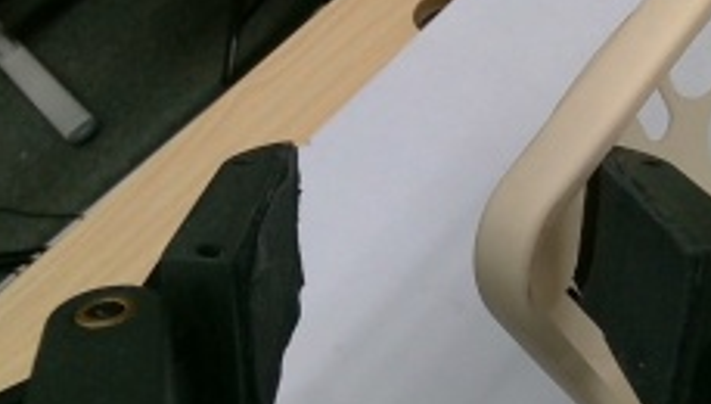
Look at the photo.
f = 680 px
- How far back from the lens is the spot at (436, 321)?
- 33.7 cm.
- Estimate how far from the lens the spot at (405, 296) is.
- 34.9 cm.
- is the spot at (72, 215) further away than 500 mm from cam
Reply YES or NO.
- YES.
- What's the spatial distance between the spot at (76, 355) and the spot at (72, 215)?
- 132.3 cm.
